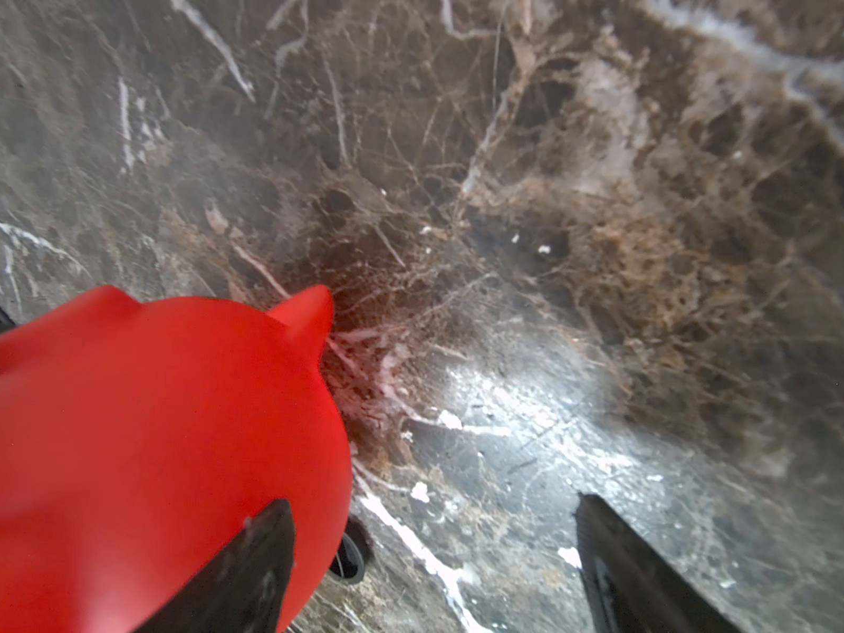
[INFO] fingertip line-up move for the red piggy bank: 7.5 centimetres left; 2.4 centimetres up
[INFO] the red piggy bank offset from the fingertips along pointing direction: 0.8 centimetres
